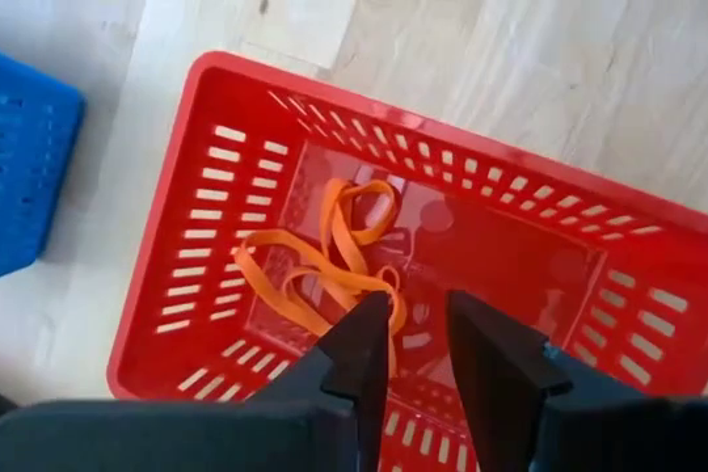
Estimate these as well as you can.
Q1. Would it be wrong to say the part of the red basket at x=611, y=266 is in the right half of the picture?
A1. no

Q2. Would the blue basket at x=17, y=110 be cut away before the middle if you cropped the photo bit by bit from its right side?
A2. no

